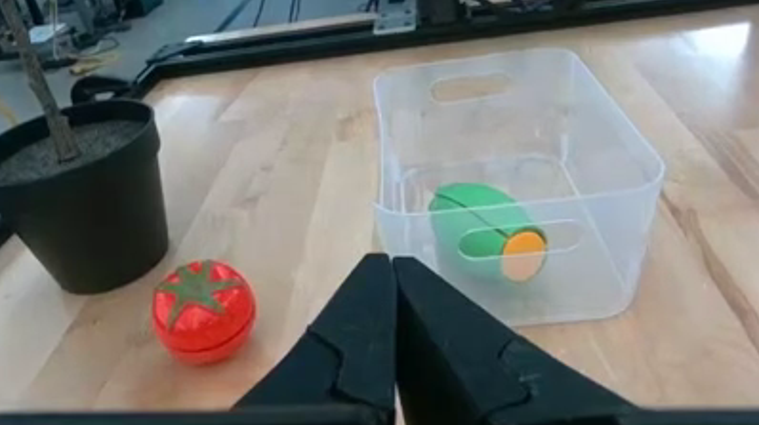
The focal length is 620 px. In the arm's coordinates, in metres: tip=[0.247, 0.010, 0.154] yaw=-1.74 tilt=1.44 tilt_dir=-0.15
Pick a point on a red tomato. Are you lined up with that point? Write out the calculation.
Red tomato: pixel (203, 296)
Where the gripper would land if lowered straight down: below the picture
Gap right in the picture ≈ -0.103 m
Gap up in the picture ≈ 0.170 m
Picture right, in the arm's axes = (cos(yaw), sin(yaw)) = (cos(-1.74), sin(-1.74)) = (-0.168, -0.986)
Picture up, in the arm's axes = (-sin(yaw), cos(yaw)) = (0.986, -0.168)
Move = gap right × picture right + gap up × picture up = -0.103 × (-0.168, -0.986) + 0.170 × (0.986, -0.168) = (0.185, 0.073) m
Goal = tip + move = (0.247, 0.010) + (0.185, 0.073) = (0.432, 0.083) m
Length of the move = √(0.185² + 0.073²) = 0.199 m
Lined up (within 0.02 m)? 0.199 ≥ 0.02, so no
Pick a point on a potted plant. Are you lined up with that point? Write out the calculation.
Potted plant: pixel (61, 174)
Where the gripper would land if lowered straight down: below the picture
Gap right in the picture ≈ -0.181 m
Gap up in the picture ≈ 0.224 m
Picture right, in the arm's axes = (cos(yaw), sin(yaw)) = (cos(-1.74), sin(-1.74)) = (-0.168, -0.986)
Picture up, in the arm's axes = (-sin(yaw), cos(yaw)) = (0.986, -0.168)
Move = gap right × picture right + gap up × picture up = -0.181 × (-0.168, -0.986) + 0.224 × (0.986, -0.168) = (0.251, 0.141) m
Goal = tip + move = (0.247, 0.010) + (0.251, 0.141) = (0.498, 0.151) m
Length of the move = √(0.251² + 0.141²) = 0.288 m
Lined up (within 0.02 m)? 0.288 ≥ 0.02, so no
